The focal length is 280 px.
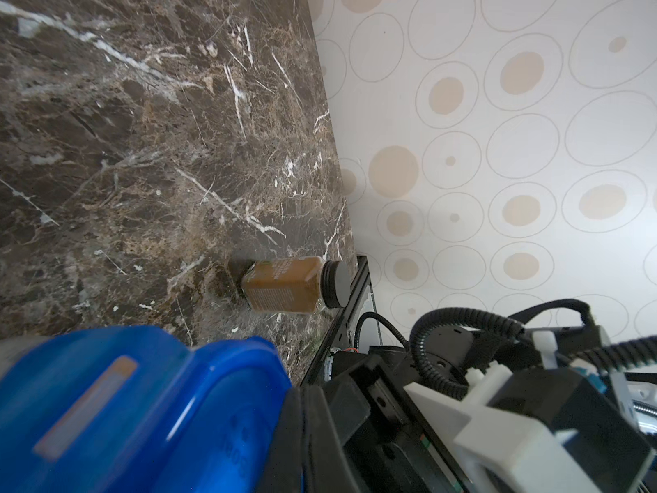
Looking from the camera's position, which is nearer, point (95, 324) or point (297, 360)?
point (95, 324)

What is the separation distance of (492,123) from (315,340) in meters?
0.482

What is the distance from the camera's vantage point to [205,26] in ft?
0.854

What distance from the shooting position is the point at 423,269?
0.687 metres

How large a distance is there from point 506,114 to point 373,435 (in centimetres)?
56.0

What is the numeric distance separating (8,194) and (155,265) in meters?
0.088

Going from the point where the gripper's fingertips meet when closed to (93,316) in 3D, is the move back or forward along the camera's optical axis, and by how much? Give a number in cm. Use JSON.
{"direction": "forward", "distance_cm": 6.4}

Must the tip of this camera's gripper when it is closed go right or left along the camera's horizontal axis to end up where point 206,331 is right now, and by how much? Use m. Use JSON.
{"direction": "left", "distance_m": 0.101}

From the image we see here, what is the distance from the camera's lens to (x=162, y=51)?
214 mm

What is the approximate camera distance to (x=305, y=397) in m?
0.086

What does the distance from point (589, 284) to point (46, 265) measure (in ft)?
2.621

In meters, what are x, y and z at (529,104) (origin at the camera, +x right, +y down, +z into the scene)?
(0.341, -0.227, 0.510)

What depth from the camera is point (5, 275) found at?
12.4cm

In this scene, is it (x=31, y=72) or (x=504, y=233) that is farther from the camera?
(x=504, y=233)

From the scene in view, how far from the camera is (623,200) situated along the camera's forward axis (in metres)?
0.522

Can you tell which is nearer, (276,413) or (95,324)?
(276,413)

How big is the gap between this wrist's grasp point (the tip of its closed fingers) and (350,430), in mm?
61

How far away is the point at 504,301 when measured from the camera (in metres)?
0.655

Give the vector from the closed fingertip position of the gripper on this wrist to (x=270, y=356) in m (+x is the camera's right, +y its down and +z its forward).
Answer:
(-0.008, -0.019, -0.012)

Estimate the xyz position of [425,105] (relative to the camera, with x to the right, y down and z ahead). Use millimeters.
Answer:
(183, -255, 555)

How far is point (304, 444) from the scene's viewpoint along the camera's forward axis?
0.226ft

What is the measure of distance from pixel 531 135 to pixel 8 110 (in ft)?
2.186

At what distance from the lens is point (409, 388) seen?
0.166 meters

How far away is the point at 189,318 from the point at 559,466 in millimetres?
230

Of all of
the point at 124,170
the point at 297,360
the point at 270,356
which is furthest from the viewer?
the point at 297,360

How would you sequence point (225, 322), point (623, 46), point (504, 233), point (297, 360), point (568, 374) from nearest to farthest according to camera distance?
1. point (568, 374)
2. point (225, 322)
3. point (297, 360)
4. point (623, 46)
5. point (504, 233)

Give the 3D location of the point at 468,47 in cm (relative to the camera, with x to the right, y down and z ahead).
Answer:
(23.9, -32.2, 50.5)
